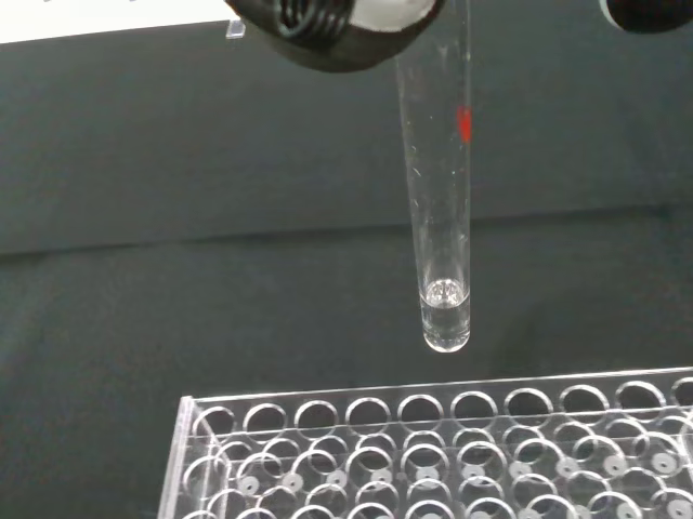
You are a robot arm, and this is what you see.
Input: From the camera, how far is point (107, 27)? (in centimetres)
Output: approx. 74.4 cm
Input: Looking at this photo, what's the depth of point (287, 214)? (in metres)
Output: approx. 0.503 m
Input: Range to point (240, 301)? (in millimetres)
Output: approx. 451 mm
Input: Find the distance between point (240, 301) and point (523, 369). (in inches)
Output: approx. 7.5 in
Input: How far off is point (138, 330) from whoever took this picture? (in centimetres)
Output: approx. 44.6 cm
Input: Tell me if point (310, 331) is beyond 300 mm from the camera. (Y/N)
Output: Y
